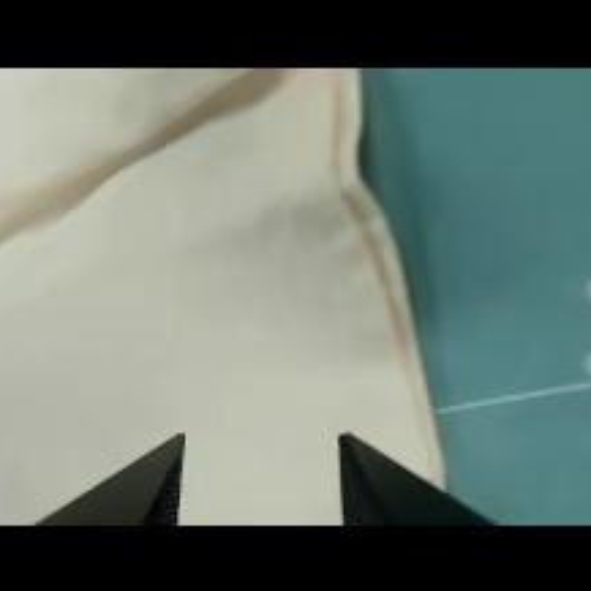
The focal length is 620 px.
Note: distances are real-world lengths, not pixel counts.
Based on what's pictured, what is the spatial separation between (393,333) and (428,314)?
0.60 inches

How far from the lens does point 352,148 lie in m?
0.210

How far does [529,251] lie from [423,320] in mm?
40

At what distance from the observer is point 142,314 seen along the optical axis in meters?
0.288

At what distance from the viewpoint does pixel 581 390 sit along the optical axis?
0.621ft

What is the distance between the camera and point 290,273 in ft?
0.776

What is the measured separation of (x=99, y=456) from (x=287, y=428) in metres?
0.135

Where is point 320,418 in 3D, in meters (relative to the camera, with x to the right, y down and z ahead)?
(0.010, 0.049, 0.246)

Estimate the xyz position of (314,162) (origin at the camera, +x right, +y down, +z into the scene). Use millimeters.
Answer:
(6, -46, 219)

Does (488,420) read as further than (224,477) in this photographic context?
No

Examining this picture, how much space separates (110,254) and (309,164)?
0.118 meters

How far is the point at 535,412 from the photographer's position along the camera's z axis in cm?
19.8

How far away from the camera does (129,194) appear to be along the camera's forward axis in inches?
10.79

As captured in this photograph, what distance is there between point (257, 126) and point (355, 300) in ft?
0.237

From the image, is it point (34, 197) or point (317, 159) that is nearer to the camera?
point (317, 159)

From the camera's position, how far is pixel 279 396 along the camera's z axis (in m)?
0.255

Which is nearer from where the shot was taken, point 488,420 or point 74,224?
point 488,420

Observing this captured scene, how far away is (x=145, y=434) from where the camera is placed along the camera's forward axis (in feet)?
1.014

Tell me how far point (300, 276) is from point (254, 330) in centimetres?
3.4

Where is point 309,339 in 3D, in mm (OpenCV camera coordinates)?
(5, 17, 239)

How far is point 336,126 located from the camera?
21.1cm
